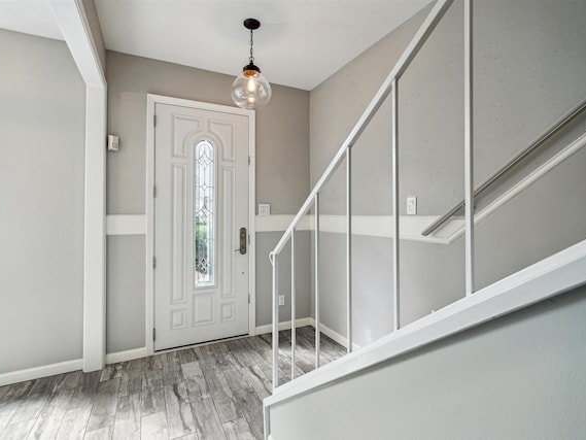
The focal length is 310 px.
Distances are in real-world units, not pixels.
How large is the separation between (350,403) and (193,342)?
7.21ft

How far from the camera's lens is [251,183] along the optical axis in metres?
3.06

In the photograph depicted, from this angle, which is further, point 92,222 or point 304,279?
point 304,279

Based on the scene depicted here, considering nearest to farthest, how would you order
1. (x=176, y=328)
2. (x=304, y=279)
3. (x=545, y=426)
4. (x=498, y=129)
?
(x=545, y=426), (x=498, y=129), (x=176, y=328), (x=304, y=279)

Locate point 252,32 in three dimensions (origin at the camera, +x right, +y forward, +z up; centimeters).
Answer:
(-30, 233, 142)

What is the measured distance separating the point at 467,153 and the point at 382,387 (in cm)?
70

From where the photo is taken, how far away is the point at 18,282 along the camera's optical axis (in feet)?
7.44

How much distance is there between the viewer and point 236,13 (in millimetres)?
2120

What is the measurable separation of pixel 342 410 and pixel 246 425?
3.24 feet

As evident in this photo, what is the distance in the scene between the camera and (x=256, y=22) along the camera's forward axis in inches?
86.6

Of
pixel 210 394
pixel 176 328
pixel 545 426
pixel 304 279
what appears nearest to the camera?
pixel 545 426

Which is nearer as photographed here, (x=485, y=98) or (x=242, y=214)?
(x=485, y=98)

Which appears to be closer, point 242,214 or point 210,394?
point 210,394

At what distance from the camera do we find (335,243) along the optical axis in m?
2.94

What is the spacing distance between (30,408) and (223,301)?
1476mm

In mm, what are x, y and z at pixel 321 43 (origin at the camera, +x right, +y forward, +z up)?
(234, 2487, 1428)

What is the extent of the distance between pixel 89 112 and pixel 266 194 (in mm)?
1608

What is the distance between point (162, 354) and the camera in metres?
2.69

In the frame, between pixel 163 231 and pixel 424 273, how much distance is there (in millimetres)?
2152

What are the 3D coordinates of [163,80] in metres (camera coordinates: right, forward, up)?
(-1.15, 2.75, 1.24)

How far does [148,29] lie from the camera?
2.29 m

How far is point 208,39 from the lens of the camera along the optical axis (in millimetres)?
2418

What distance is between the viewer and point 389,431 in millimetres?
890
